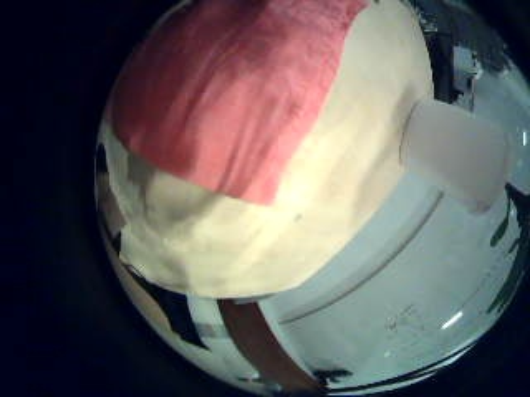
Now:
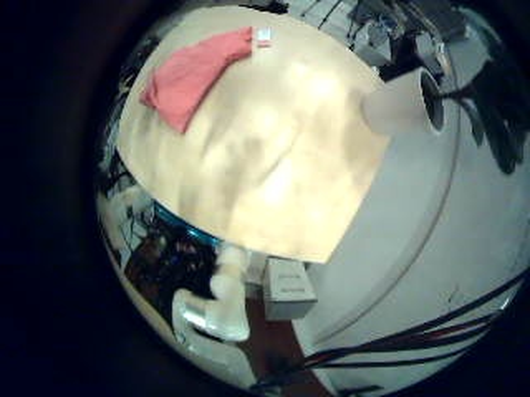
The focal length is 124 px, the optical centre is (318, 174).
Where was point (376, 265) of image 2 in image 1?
[341, 266]
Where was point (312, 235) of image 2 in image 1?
[287, 279]
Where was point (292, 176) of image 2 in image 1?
[262, 250]
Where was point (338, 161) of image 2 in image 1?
[344, 212]
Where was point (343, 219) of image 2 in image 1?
[326, 259]
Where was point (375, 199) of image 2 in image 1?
hidden
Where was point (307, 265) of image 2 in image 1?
hidden
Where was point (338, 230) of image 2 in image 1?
[317, 267]
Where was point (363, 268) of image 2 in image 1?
[328, 265]
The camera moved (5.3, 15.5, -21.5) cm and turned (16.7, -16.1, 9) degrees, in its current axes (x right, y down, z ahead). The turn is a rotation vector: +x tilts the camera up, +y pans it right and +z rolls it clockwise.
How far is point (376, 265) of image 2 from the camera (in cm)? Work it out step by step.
Same point in image 1: (341, 266)
Lens distortion: too large to triangulate
Depth ≈ 64.6 cm
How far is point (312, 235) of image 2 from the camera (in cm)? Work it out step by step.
Same point in image 1: (287, 279)
Lens distortion: too large to triangulate
Depth ≈ 39.9 cm
